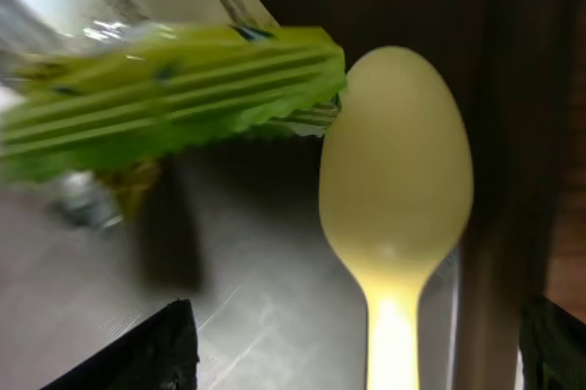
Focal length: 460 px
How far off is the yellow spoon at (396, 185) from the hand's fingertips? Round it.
3 centimetres
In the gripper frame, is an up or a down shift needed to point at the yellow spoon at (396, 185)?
up
